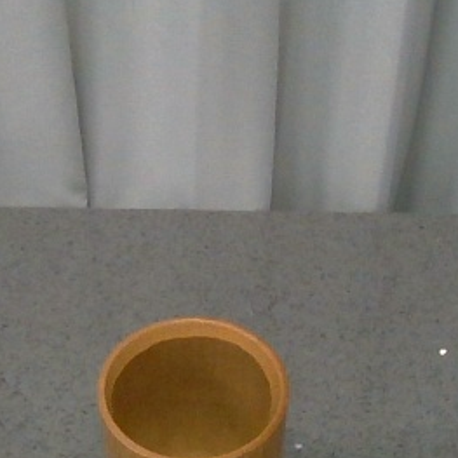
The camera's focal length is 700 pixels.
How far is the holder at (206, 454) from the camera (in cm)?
28.0
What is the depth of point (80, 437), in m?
0.423
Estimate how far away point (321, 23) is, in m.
0.579
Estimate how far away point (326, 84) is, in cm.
60.4
